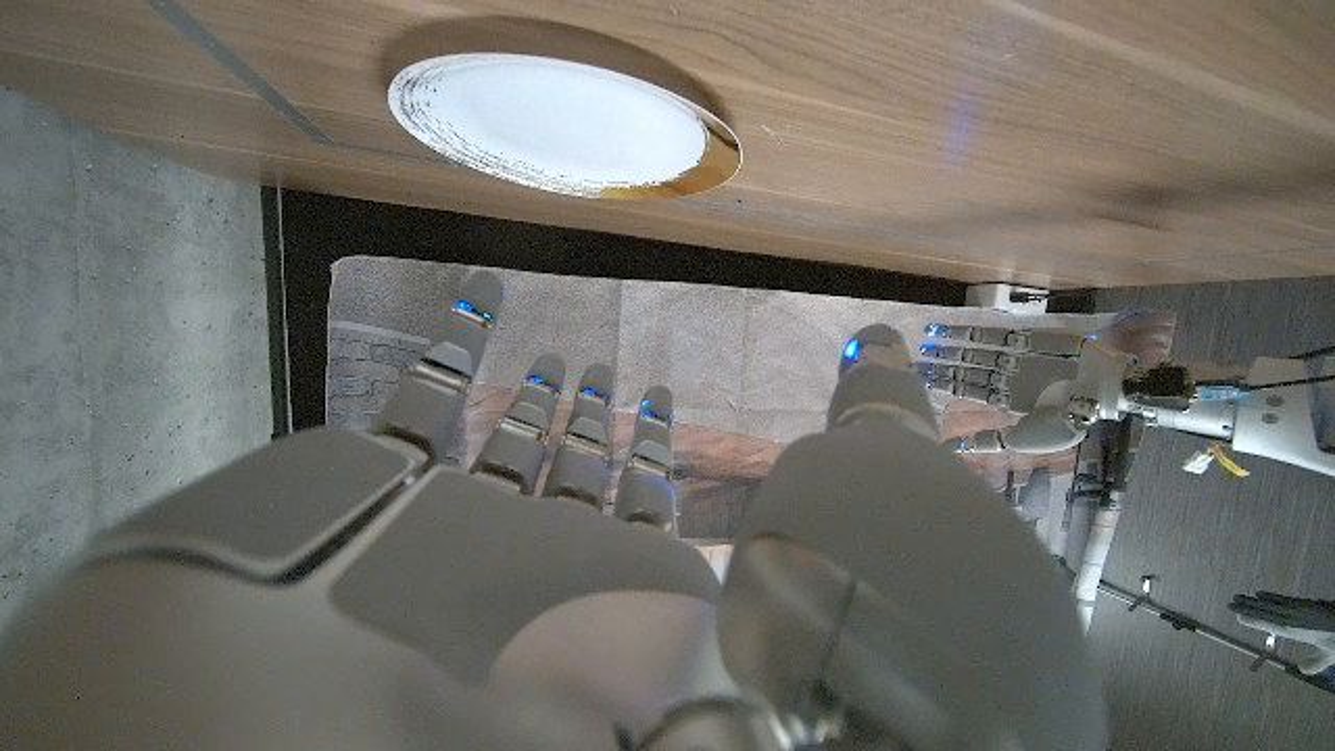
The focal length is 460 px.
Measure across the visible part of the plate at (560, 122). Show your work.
Real size: about 24.7 cm
Edges: (386, 98), (742, 157)
Size in pixels = sqrt((742 - 386)^2 + (157 - 98)^2) = 361 px
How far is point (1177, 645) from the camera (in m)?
1.650
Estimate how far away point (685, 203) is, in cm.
54.3
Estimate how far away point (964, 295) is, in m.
0.968
